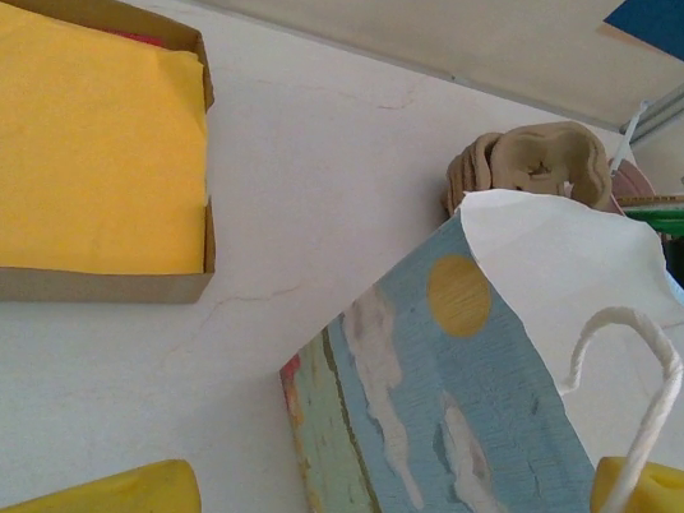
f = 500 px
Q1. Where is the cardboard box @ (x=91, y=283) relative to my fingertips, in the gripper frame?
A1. 0.183 metres left, 0.052 metres down, 0.207 metres forward

